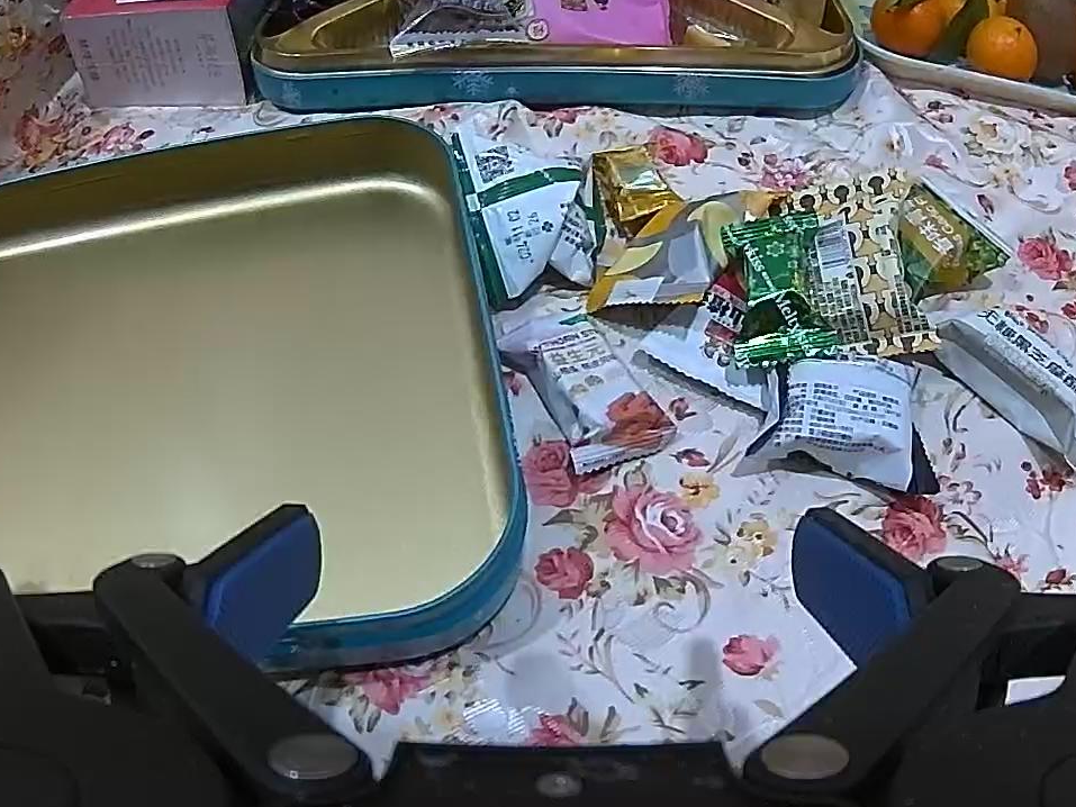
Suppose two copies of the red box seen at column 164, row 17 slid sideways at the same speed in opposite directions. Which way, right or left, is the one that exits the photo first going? Left
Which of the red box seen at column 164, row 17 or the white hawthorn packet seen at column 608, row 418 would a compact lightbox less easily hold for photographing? The red box
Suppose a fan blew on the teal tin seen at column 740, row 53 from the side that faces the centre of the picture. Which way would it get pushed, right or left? Right
